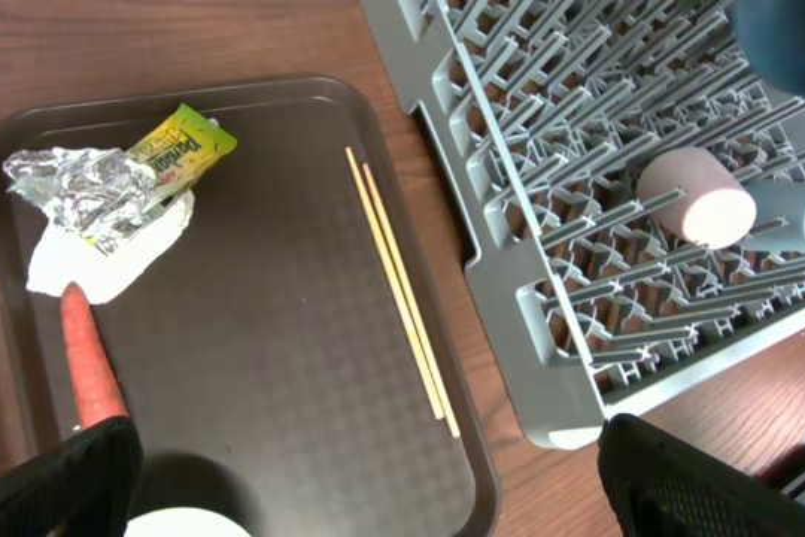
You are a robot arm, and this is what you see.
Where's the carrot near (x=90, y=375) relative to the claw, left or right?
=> left
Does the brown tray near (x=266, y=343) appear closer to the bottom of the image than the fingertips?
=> no
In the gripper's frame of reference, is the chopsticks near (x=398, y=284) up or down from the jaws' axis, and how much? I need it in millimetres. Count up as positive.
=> -120
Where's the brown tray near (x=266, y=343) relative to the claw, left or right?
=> left
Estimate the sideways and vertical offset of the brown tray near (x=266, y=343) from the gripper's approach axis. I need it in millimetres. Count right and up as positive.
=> -80, -141
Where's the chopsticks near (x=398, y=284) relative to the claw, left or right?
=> right
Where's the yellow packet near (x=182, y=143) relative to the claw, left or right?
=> left
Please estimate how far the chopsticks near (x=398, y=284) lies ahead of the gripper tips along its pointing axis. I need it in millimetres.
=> 291
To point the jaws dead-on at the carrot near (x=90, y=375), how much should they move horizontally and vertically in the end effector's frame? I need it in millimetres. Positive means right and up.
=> -181, -125
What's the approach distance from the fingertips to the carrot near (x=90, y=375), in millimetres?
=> 176
